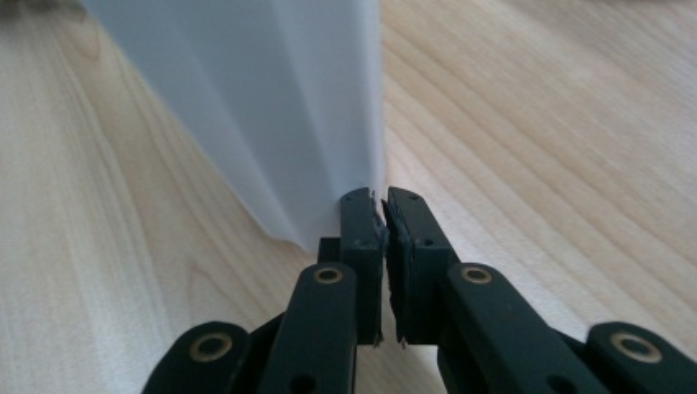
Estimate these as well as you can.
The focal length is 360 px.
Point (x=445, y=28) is 0 inches above the work surface.
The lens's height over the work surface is 5 inches.
